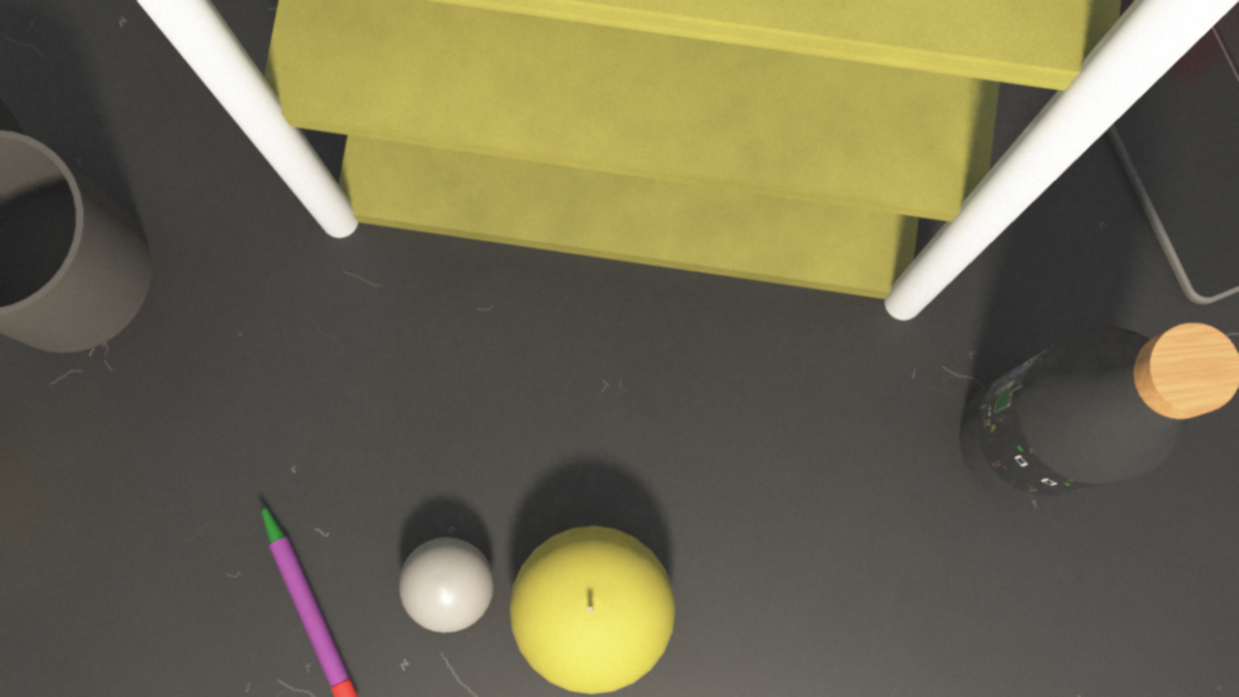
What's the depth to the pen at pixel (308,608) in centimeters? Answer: 73.0 cm
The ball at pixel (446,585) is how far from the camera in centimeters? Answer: 69.9 cm
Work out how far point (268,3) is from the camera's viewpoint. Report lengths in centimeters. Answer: 78.6 cm
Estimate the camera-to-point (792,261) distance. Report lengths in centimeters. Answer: 74.8 cm
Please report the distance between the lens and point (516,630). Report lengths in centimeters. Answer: 69.1 cm
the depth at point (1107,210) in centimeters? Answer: 76.8 cm
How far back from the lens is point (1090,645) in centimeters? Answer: 73.5 cm
